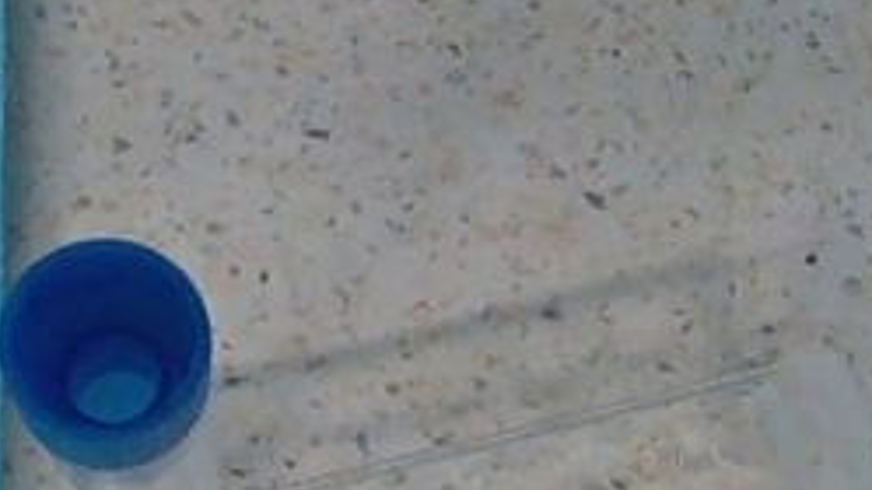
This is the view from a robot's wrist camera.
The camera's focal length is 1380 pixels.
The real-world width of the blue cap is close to 0.6 inches.
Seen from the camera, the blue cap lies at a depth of 4.0 inches.
